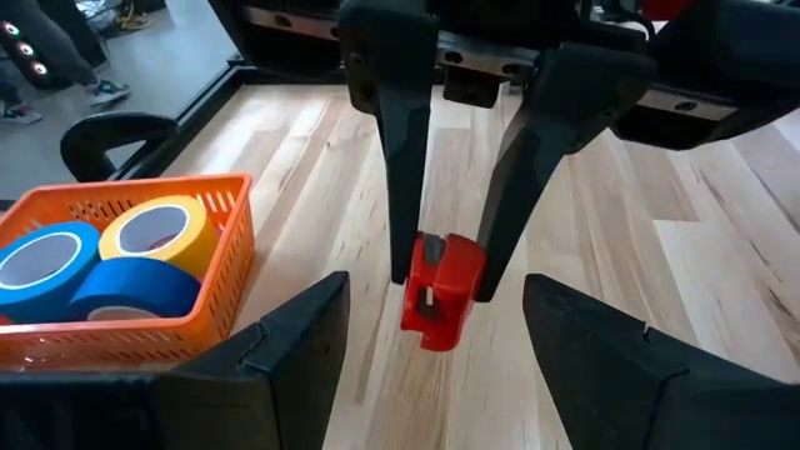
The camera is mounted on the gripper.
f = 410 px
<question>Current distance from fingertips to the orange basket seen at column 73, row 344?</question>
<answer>0.20 meters.</answer>
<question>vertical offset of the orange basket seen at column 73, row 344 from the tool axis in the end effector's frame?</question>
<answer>Down 0.07 meters.</answer>
